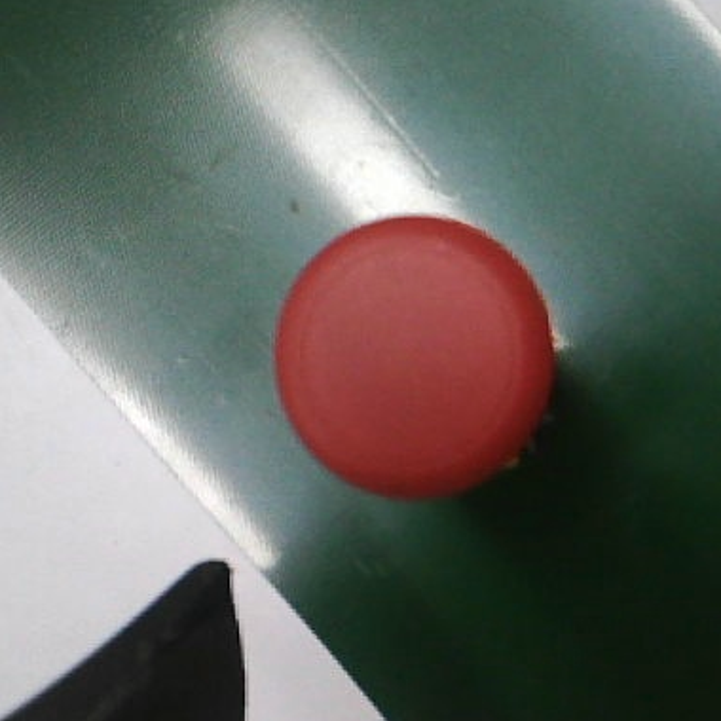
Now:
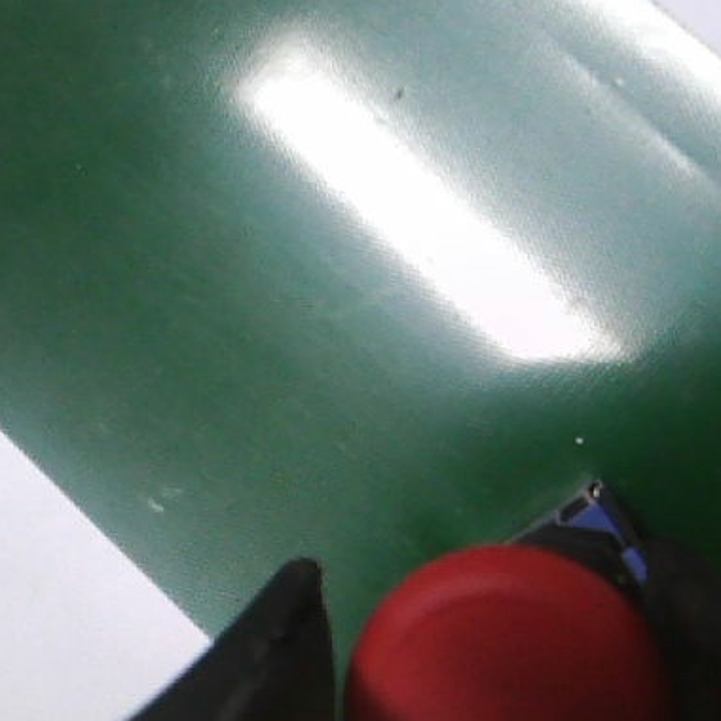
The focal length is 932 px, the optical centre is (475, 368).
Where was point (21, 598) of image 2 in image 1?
hidden
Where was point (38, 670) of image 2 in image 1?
hidden
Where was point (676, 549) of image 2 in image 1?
on the gripper
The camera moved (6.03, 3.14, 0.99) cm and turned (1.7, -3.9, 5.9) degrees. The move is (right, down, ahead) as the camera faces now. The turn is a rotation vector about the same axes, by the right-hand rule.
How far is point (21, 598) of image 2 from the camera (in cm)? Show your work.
In image 1: hidden, so can't triangulate
Depth by eye ~ 26.7 cm
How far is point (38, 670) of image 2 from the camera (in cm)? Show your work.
In image 1: hidden, so can't triangulate
Depth by eye ~ 26.6 cm
